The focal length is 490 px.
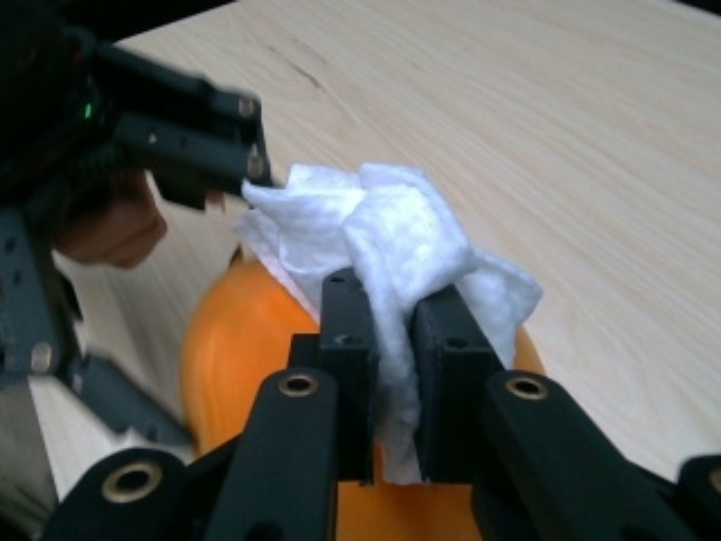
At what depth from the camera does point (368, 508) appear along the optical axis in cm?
9.0

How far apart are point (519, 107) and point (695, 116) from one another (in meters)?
0.120

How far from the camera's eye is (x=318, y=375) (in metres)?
0.068

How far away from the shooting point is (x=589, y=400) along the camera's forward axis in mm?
228

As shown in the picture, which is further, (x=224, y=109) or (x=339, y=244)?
(x=224, y=109)

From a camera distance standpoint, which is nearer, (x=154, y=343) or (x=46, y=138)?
(x=46, y=138)

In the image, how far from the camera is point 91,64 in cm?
15.1

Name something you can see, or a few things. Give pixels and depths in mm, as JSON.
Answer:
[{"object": "toy", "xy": [235, 339], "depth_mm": 113}, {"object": "crumpled white wipe", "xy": [388, 237], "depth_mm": 96}]

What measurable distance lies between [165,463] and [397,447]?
4.4 centimetres

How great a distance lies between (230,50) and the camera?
17.66 inches

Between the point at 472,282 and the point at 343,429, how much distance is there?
47 millimetres

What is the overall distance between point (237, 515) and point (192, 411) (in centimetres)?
8.1

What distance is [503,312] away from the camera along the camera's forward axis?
0.109m

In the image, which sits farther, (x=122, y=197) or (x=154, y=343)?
(x=154, y=343)

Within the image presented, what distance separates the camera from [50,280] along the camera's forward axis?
134 mm

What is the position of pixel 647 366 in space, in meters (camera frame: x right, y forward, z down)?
(0.136, 0.238, 0.045)

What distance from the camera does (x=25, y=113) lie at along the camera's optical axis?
139 millimetres

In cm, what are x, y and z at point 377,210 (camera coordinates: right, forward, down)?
(0.3, 10.1, -1.2)
